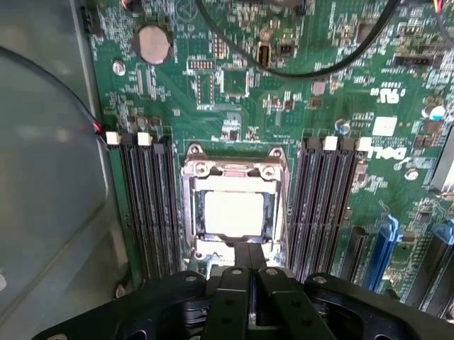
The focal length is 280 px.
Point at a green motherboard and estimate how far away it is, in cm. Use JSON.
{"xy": [233, 85], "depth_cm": 17.5}
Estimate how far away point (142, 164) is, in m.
0.198
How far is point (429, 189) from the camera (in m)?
0.196
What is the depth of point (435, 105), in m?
0.170
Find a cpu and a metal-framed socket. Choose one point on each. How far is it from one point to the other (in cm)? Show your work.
Cpu: at (233, 212), depth ≈ 20.6 cm
Metal-framed socket: at (192, 186), depth ≈ 20.2 cm
Difference in the image plane ≈ 3.5 cm
Depth difference = 20.6 − 20.2 = 0.4 cm
Distance = √(difference in the image plane² + depth difference²) = √(3.5² + 0.4²) = 3.5 cm
